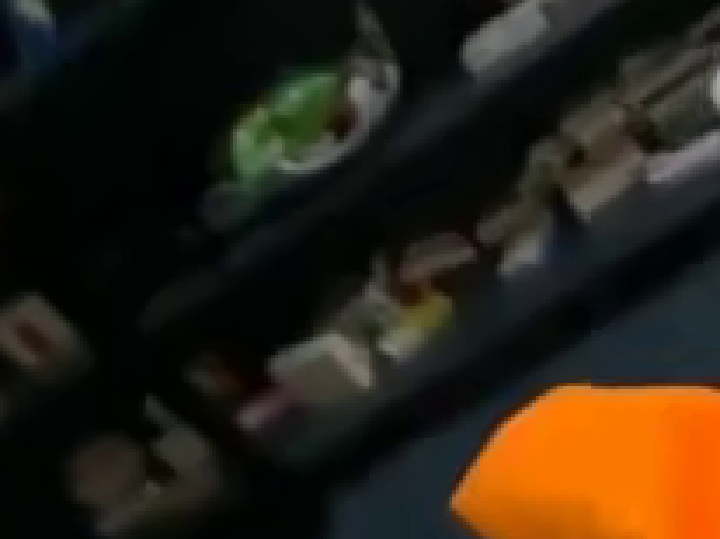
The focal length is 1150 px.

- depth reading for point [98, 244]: 2.0 metres
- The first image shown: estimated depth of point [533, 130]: 1.9 metres
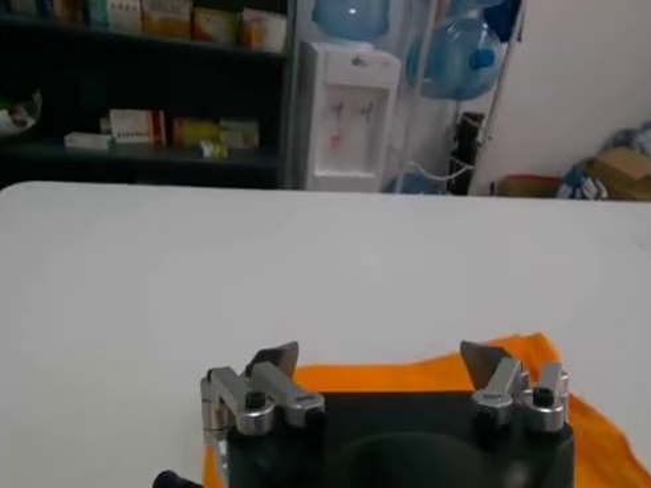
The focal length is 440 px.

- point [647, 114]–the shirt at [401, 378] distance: 2.6 metres
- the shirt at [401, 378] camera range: 0.3 metres
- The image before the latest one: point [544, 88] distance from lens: 1.9 metres
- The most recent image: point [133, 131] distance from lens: 1.6 metres
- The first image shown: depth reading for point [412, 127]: 1.7 metres
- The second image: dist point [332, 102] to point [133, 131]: 0.7 metres
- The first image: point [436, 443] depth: 2.0 metres
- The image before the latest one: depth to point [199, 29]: 1.8 metres
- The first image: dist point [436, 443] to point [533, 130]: 0.6 metres
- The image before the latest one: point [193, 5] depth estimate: 1.8 metres
